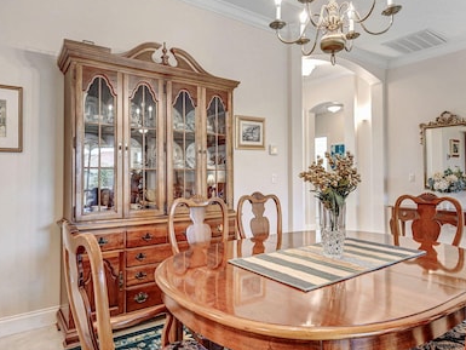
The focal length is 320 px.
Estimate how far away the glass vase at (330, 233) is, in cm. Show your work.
Endpoints: (331, 207), (332, 257)
Real size ≈ 25.9 cm
Size in the image = √((332 − 331)² + (257 − 207)²) = 50 px
Distance = focal length × real size ÷ size in the image = 320 × 25.9 ÷ 50 = 165.8 cm
